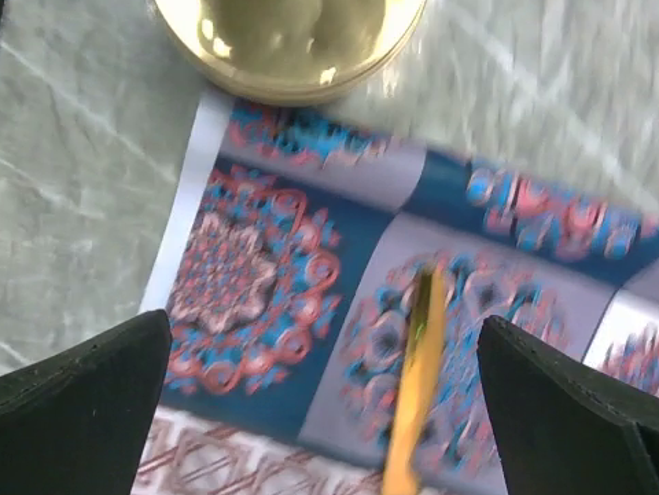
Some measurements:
| distance from fingertips to the gold lid | 8.6 cm |
